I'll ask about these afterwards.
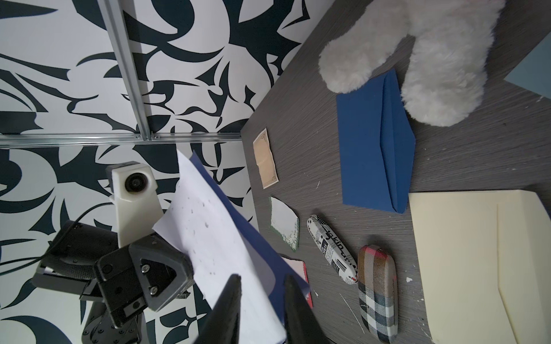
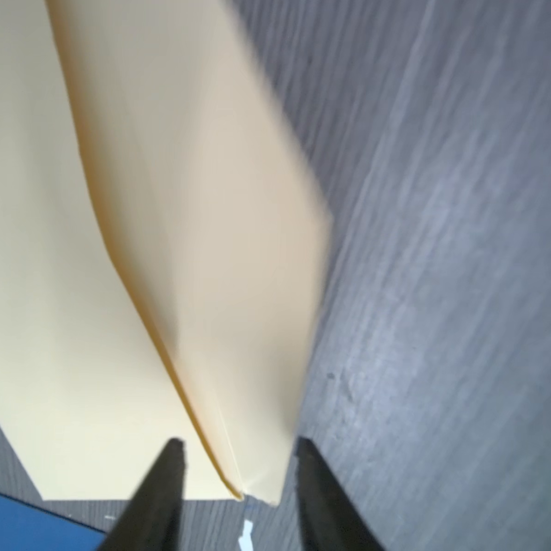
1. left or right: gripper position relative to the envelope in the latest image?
Right.
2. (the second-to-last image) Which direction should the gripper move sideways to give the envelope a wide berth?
Left.
